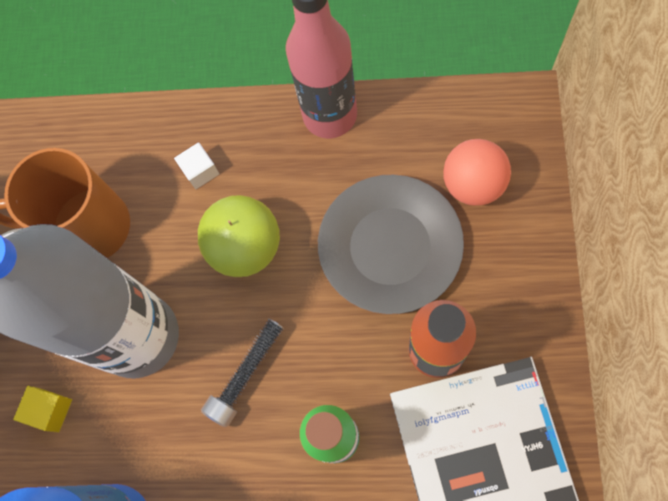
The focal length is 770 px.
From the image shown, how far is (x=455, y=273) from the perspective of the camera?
0.769 meters

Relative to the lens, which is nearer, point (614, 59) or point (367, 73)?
point (614, 59)

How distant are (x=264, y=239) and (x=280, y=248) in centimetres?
6.3

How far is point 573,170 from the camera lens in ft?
2.571

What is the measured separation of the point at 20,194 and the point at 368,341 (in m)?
0.369

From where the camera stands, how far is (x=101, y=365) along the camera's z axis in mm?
685

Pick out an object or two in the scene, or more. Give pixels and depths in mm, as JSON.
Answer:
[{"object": "bolt", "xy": [225, 402], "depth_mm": 742}, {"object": "cube", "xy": [43, 409], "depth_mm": 743}, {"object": "ball", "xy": [477, 172], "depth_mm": 746}, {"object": "bottle", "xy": [329, 434], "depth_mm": 629}]

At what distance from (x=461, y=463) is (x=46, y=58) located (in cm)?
129.1

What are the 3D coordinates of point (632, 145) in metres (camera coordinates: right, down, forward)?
(0.231, -0.081, 0.597)

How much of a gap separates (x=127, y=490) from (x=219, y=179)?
32.8 centimetres

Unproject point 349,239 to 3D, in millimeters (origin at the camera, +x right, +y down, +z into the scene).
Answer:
(16, -12, 799)

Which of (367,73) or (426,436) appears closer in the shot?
(426,436)

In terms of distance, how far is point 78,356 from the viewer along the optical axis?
632 millimetres

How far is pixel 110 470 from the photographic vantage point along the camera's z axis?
75.6cm

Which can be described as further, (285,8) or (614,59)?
(285,8)

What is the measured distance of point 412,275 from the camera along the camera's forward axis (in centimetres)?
78.4

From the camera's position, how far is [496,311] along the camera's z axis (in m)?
0.772

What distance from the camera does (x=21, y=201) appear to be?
0.751 m
